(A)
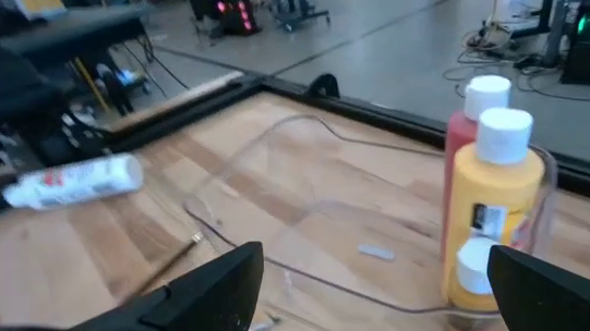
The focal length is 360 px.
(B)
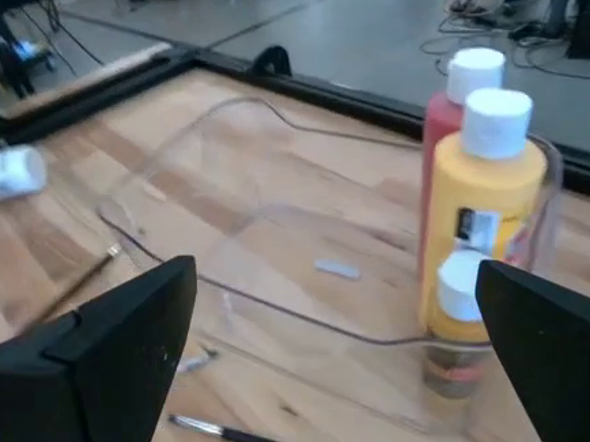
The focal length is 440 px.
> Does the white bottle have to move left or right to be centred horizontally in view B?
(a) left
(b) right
b
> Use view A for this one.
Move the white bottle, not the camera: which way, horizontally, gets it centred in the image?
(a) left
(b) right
b
